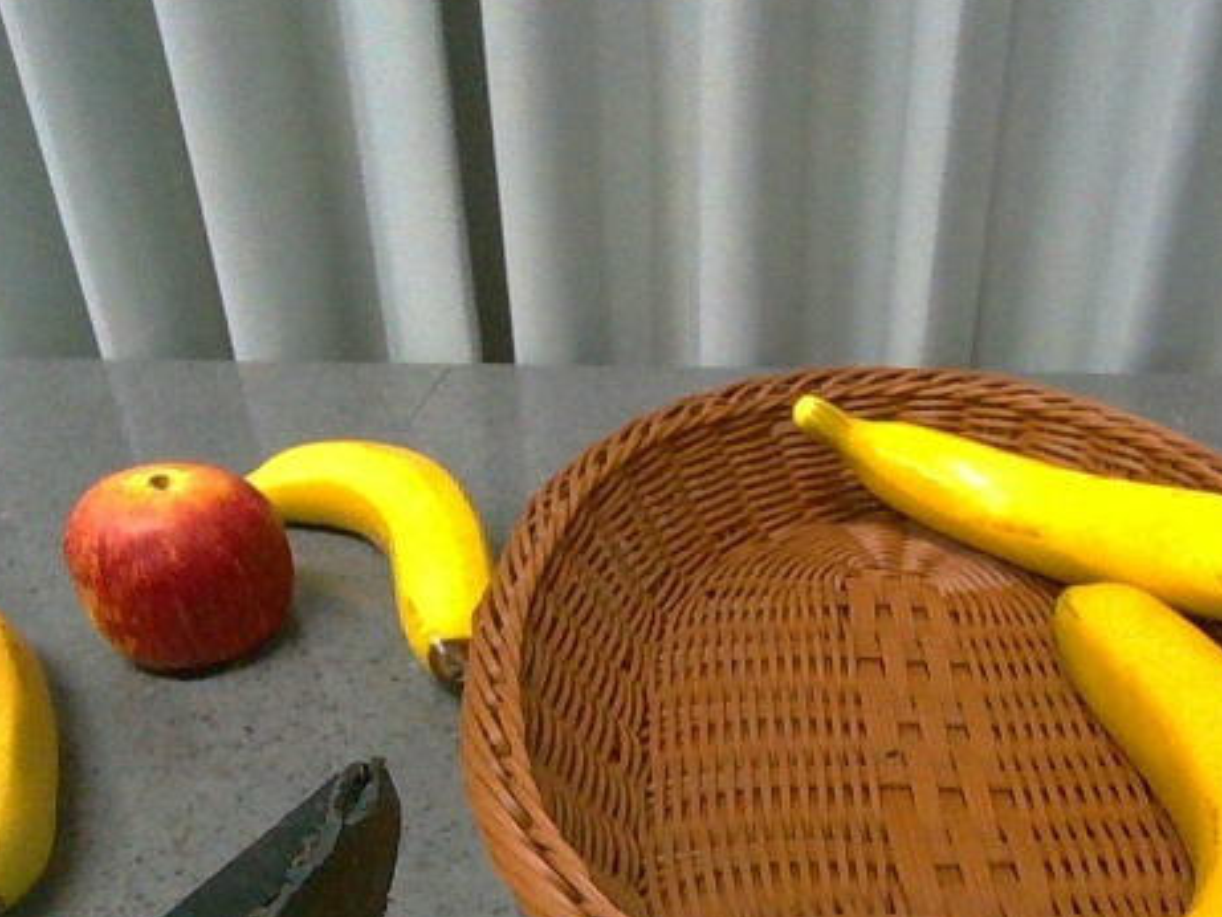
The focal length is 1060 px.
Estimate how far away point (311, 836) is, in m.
0.086
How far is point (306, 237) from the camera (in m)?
0.641
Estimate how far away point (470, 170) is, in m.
0.612
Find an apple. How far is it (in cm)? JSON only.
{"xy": [178, 557], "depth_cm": 34.9}
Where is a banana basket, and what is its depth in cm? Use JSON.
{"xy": [801, 796], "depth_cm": 30.5}
